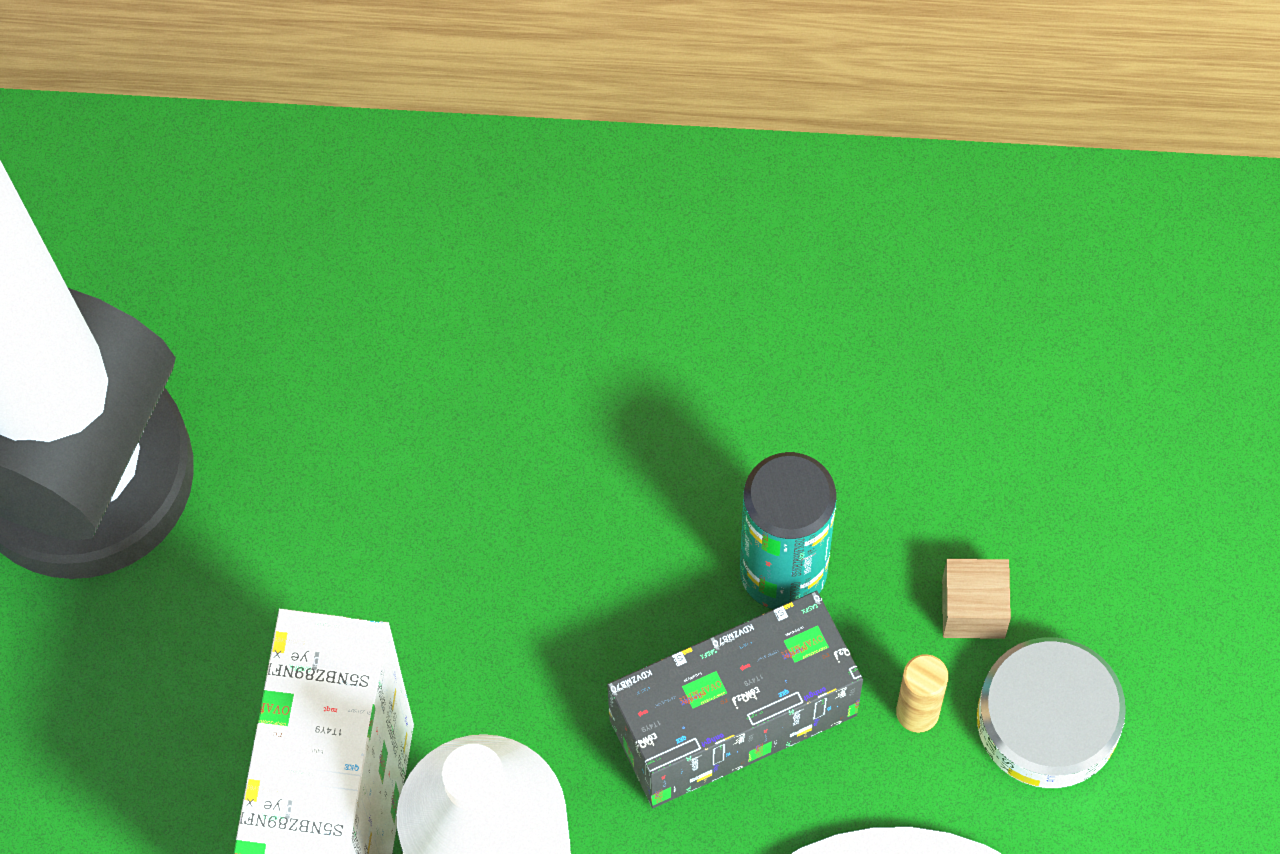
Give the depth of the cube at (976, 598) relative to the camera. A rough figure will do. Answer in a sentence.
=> The cube at (976, 598) lies at roughly 2.0 m from the camera.
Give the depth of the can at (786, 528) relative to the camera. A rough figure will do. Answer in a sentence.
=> The can at (786, 528) lies at roughly 1.9 m from the camera.
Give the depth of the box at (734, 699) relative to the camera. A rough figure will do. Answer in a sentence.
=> The box at (734, 699) lies at roughly 1.9 m from the camera.
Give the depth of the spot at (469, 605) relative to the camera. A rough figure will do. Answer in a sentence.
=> The spot at (469, 605) lies at roughly 2.0 m from the camera.
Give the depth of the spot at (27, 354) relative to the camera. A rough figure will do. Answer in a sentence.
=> The spot at (27, 354) lies at roughly 1.8 m from the camera.
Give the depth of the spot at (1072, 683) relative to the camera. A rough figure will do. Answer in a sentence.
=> The spot at (1072, 683) lies at roughly 2.0 m from the camera.
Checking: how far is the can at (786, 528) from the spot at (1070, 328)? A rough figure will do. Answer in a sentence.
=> The Euclidean distance from the can at (786, 528) to the spot at (1070, 328) measures 0.3 m.
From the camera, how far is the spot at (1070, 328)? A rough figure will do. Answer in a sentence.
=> The distance between the lens and the spot at (1070, 328) is 2.1 m.
